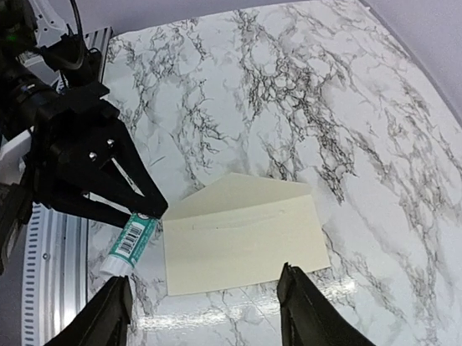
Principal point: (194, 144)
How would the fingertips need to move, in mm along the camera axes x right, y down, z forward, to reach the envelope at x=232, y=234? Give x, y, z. (50, 71, 287)
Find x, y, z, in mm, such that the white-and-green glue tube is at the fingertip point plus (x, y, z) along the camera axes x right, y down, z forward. (-44, 16, 84)
